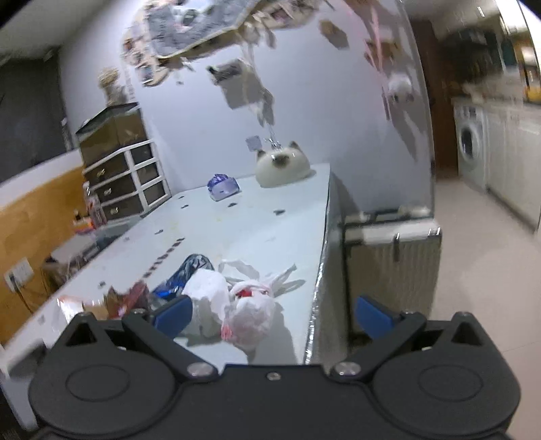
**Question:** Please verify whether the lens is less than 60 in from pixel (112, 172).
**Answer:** Yes

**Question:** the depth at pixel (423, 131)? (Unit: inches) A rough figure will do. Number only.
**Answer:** 30

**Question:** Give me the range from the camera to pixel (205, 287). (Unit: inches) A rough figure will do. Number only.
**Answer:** 11

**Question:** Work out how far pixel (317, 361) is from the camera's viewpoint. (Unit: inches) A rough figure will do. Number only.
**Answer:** 10

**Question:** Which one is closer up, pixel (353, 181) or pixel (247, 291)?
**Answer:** pixel (247, 291)

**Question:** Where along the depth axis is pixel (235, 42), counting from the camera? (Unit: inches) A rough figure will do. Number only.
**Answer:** 29

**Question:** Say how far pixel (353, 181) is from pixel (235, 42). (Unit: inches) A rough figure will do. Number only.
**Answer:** 28

